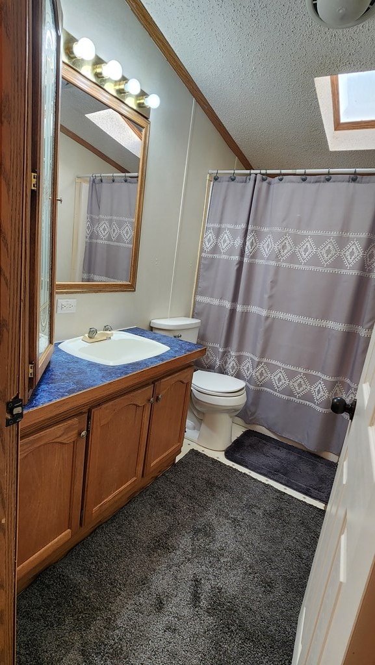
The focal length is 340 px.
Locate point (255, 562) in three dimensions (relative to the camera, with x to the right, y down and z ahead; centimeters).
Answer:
(31, 104, 152)

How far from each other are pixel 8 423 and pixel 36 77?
0.86 meters

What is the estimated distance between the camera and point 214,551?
5.06ft

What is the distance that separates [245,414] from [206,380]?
58cm

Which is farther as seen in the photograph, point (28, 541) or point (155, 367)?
point (155, 367)

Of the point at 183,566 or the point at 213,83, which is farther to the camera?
the point at 213,83

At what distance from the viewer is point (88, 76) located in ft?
5.03

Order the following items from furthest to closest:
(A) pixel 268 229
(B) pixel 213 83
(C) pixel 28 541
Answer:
(A) pixel 268 229
(B) pixel 213 83
(C) pixel 28 541

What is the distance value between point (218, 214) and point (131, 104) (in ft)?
3.34

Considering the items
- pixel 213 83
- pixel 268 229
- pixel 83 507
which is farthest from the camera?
pixel 268 229

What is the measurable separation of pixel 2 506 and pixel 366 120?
9.18 feet

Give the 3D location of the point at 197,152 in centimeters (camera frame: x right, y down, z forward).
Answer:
(7, -126, 236)

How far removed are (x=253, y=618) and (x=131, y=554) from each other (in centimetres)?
54

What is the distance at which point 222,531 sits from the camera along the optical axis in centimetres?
166

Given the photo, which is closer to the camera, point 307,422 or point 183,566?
point 183,566

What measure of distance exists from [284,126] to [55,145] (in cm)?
173

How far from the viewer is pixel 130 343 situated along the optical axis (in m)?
1.84

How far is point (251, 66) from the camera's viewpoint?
6.12 feet

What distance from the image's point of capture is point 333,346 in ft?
7.47

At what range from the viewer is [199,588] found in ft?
4.45

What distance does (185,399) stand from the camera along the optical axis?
1.98m

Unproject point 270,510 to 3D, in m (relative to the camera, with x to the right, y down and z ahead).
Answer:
(0.45, 0.98, 1.85)

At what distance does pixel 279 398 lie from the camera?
253cm
